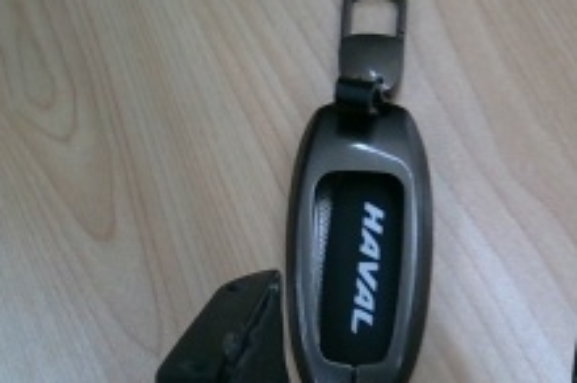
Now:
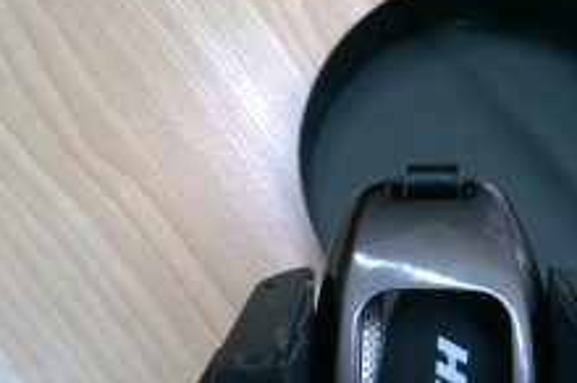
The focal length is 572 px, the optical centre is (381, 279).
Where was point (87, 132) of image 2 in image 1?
[503, 145]
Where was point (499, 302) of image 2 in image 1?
moved
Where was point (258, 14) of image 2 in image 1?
out of view
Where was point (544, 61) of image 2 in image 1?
out of view
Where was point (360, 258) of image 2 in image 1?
moved
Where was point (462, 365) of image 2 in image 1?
moved
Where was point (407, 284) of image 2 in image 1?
moved
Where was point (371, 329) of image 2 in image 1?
moved
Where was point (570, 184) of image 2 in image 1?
out of view
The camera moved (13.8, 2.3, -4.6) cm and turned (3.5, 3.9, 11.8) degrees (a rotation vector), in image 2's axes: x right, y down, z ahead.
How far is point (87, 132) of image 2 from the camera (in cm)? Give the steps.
In image 1: (503, 145)
Lens distortion: small
Corrected for the turn = (503, 145) rotated by (-3.5, -3.9, -11.8) degrees = (436, 165)
Shift in x = 436 - 87 = 349 px
Pixels from centre = 436 - 381 = 55 px
Depth = (focal length * move right - pixels from centre * move ahead) / shift = (572 * 13.8 - 55 * (-4.6)) / 349 = (7893.6 - (-253)) / 349 = 8146.6 / 349 = 23.3 cm
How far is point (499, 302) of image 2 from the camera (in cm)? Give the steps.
In image 1: it moved, so can't triangulate
Estimated depth: about 8.5 cm
